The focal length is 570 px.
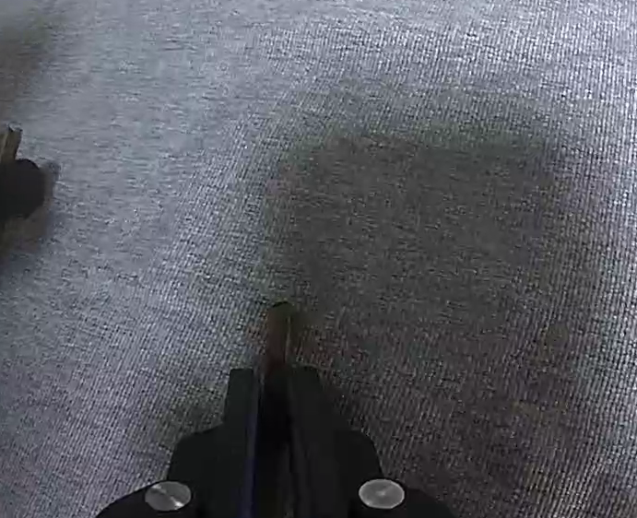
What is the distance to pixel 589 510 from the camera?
0.331ft

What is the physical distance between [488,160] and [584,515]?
0.087m

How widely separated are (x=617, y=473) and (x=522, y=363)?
33 millimetres

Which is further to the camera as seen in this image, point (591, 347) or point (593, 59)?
point (593, 59)

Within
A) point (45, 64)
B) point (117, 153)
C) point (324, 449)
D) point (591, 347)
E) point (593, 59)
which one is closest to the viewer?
point (324, 449)

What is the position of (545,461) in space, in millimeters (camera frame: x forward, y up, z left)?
(108, -43, -48)

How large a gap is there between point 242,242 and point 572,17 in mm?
119

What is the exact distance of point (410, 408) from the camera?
0.393 ft

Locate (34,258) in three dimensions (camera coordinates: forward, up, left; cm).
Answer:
(16.4, 0.0, 9.0)

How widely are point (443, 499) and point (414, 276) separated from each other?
0.051m

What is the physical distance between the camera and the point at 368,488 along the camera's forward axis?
0.263 feet

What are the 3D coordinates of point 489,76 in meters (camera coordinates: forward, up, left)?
(0.147, 0.050, -0.048)

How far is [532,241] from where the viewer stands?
0.127m

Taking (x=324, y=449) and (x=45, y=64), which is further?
(x=45, y=64)

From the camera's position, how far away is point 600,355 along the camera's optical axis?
11.3 cm

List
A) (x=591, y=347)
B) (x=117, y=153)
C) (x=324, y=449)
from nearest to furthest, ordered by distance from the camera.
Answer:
(x=324, y=449) < (x=591, y=347) < (x=117, y=153)

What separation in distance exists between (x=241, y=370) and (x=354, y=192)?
5.4 centimetres

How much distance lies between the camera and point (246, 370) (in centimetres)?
12.0

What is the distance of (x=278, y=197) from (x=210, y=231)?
21 millimetres

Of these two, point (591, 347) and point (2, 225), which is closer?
point (591, 347)

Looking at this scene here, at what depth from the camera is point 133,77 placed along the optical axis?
185mm

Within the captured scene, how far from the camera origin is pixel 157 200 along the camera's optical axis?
160mm

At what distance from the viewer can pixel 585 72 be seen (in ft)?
0.459
